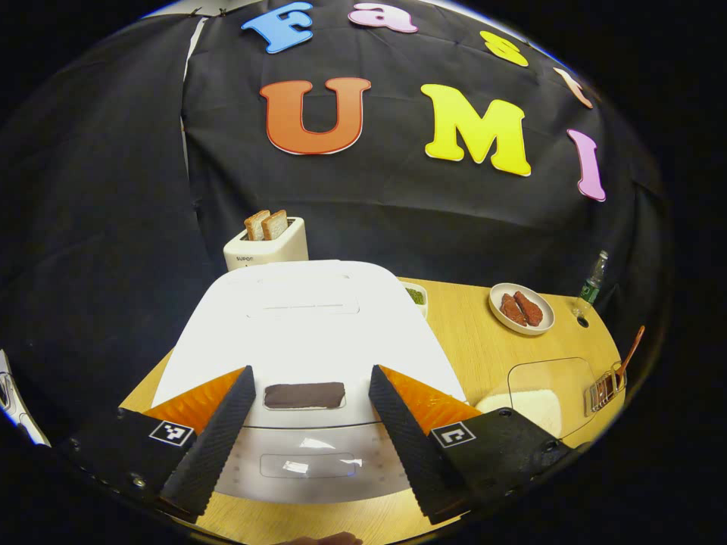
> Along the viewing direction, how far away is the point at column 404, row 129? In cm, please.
52.4
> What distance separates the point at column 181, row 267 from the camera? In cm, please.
61.9
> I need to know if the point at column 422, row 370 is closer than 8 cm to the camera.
no
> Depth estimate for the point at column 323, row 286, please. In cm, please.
27.4
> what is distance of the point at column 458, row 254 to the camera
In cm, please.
68.9
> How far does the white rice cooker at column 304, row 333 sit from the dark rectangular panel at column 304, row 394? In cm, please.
7.2
